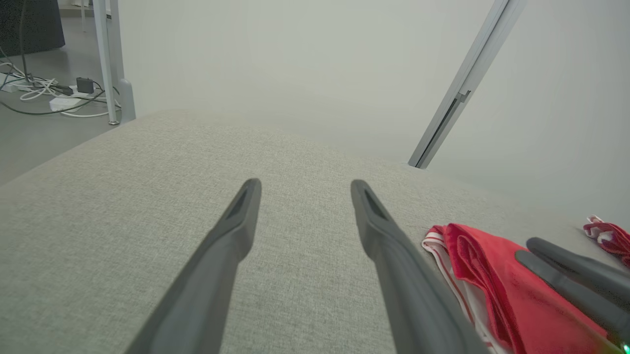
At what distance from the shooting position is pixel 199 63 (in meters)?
0.732

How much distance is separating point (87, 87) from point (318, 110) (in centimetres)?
116.9

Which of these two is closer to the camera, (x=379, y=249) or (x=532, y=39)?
(x=379, y=249)

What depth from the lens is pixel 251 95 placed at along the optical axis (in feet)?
2.485

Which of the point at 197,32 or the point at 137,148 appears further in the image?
the point at 197,32

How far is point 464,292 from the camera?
0.216 metres

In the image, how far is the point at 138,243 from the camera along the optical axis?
19.8 cm

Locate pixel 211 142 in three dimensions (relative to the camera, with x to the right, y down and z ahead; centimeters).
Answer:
(-15.4, -4.2, 36.3)

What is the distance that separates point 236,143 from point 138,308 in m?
0.254

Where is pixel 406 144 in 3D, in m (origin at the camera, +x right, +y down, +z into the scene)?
(0.293, -0.080, 0.761)

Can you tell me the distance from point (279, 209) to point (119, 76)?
896 mm

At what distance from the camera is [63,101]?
3.301 feet

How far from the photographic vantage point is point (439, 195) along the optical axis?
38.6cm

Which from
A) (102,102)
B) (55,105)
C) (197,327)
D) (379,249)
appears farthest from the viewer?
(102,102)

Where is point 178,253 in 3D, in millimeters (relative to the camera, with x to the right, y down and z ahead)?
(-113, 70, 199)

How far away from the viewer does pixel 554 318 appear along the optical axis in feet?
0.568

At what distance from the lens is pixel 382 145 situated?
0.771 meters

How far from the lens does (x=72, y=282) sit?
16.2 cm

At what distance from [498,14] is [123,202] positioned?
82.8 centimetres

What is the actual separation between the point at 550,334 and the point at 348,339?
15.0 cm

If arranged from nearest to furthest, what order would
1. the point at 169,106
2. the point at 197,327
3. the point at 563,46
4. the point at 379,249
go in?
the point at 197,327 → the point at 379,249 → the point at 563,46 → the point at 169,106

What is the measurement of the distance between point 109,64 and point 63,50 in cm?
114.6

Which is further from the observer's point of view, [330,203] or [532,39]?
[532,39]
